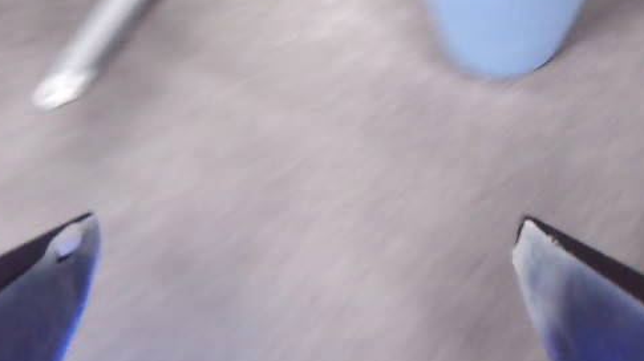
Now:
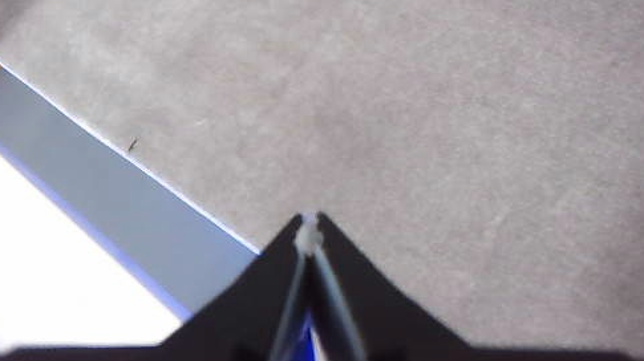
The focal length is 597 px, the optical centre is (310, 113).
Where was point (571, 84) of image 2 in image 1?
[437, 220]
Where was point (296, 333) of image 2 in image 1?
on the gripper
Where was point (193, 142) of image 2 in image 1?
hidden
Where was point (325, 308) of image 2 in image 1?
on the gripper
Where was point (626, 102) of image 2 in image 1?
[493, 242]
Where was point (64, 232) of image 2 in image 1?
out of view
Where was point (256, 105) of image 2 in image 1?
hidden
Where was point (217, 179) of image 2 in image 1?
hidden
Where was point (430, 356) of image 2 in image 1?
on the gripper
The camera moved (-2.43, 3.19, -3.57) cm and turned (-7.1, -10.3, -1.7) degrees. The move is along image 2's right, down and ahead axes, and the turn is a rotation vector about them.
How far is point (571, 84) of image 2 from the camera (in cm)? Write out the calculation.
Match in image 1: (437, 220)
Lens distortion: small
Corrected for the turn = (437, 220) rotated by (7.1, 10.3, 1.7) degrees = (550, 154)
Disparity in y = 154 - 84 = 70 px
Pixels from centre = 154 - 113 = 41 px
Depth = (focal length * move down - pixels from centre * move ahead) / disparity = (597 * 3.19 - 41 * (-3.57)) / 70 = (1904.43 - (-146.37)) / 70 = 2050.8 / 70 = 29.3 cm
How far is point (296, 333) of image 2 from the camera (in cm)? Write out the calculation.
Match in image 1: it moves with the camera, so can't triangulate
Estimated depth ~ 10.8 cm
